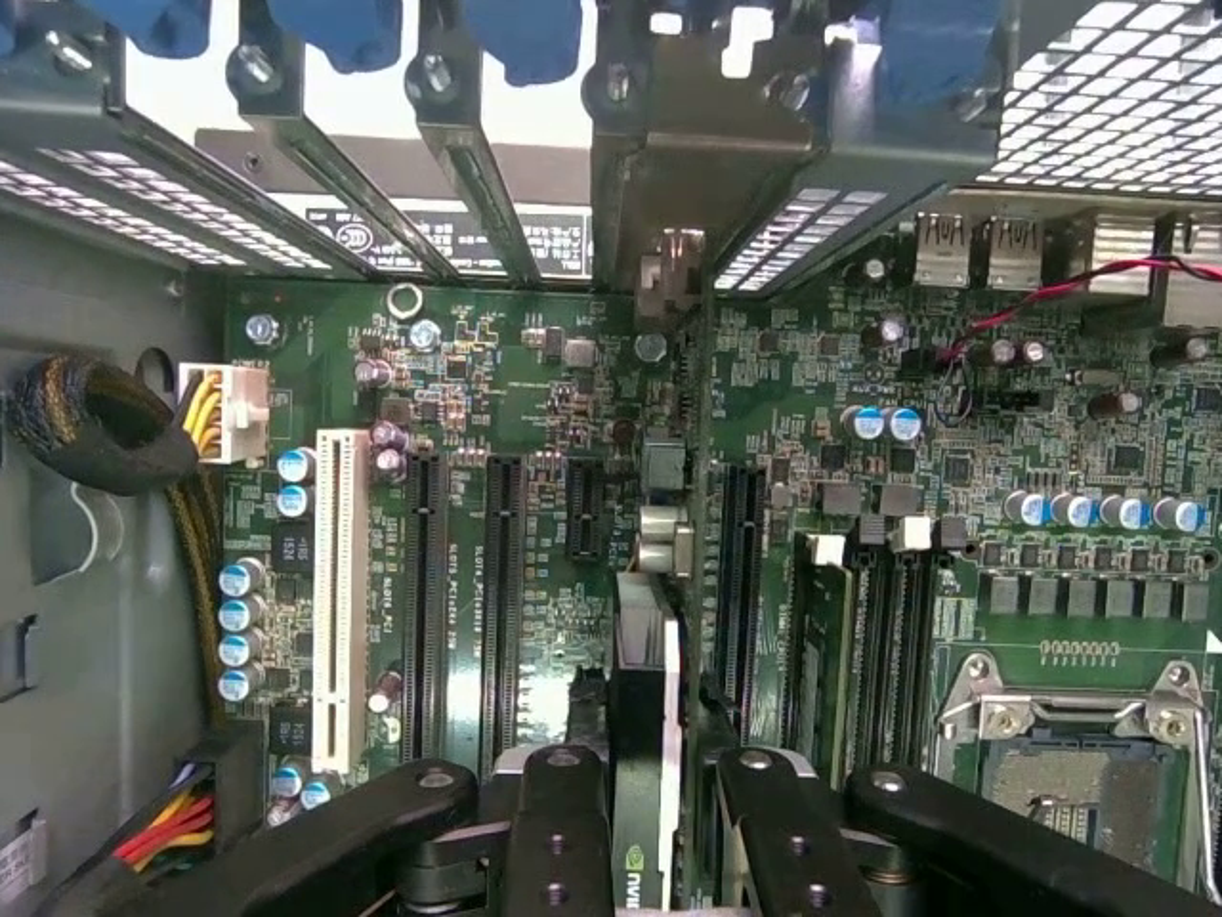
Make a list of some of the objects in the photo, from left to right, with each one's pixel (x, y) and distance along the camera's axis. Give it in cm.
- black cable bundle: [88, 421], 13.4 cm
- white power connector: [245, 390], 17.9 cm
- red and black wire: [955, 386], 19.7 cm
- green motherboard: [999, 583], 19.6 cm

